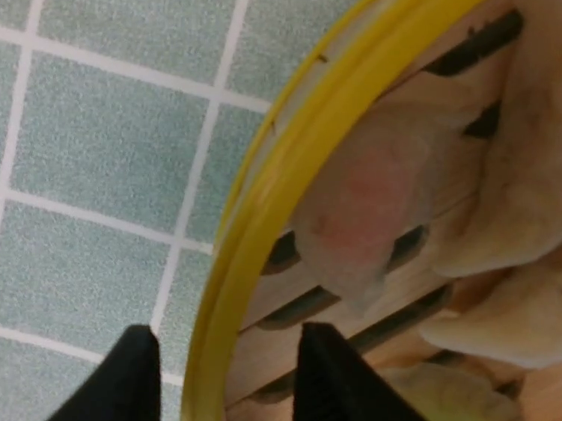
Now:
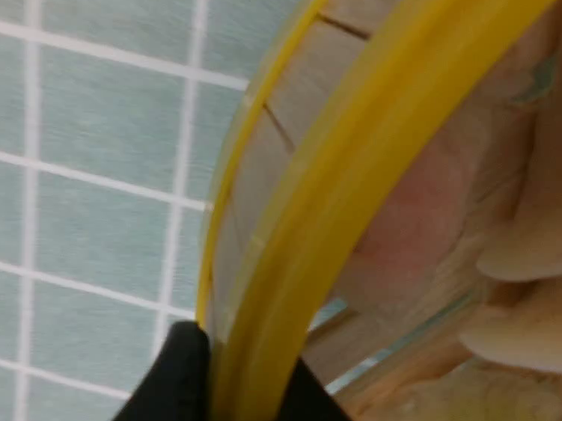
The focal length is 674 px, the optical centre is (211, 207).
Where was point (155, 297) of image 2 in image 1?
out of view
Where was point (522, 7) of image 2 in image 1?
moved
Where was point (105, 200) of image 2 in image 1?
out of view
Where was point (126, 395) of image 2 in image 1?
out of view
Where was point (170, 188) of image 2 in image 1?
out of view
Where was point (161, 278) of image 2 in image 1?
out of view
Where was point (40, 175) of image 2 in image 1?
out of view
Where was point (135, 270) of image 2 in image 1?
out of view
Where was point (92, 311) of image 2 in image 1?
out of view
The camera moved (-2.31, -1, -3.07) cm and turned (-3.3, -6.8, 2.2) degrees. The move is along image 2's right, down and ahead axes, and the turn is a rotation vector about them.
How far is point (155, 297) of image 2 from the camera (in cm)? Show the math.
Same point in image 1: out of view, so can't triangulate
Estimated depth ≈ 21.7 cm
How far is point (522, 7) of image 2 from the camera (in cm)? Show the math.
Same point in image 1: it moved, so can't triangulate
Estimated depth ≈ 6.5 cm
